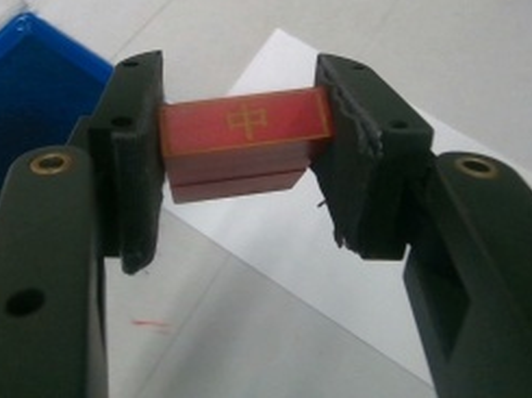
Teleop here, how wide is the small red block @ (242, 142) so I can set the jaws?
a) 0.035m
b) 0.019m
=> a
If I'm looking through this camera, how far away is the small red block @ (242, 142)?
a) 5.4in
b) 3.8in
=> b
